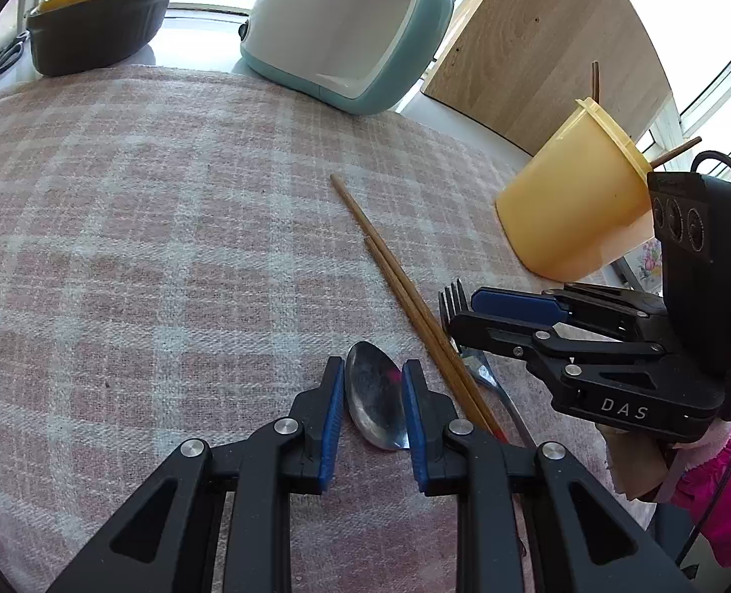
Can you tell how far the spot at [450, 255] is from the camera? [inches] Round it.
roughly 8 inches
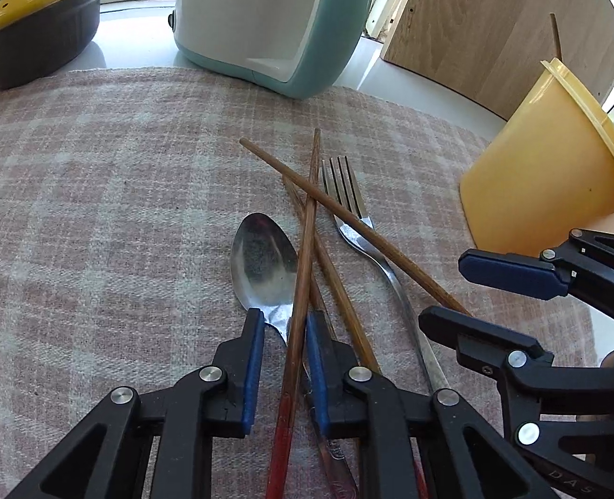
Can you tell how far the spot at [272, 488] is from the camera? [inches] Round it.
roughly 4 inches
